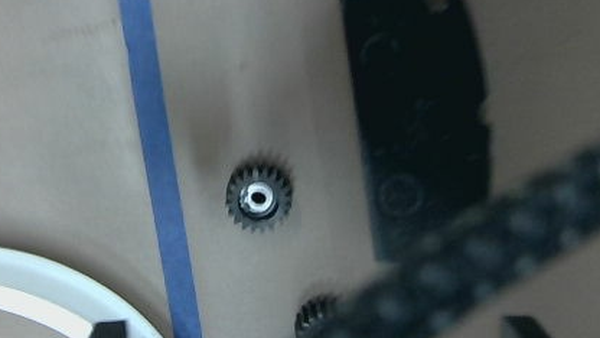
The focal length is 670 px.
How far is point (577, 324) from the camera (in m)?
0.23
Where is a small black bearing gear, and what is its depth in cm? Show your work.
Position in the image: (260, 189)
Edges: (259, 161), (259, 228)
Apparent size = 228 - 161 = 67 px
Physical size ~ 2.2 cm
Depth = focal length * physical size / apparent size = 670 * 2.2 / 67 = 22.0 cm
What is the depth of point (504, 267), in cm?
18.4
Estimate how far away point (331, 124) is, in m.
0.22
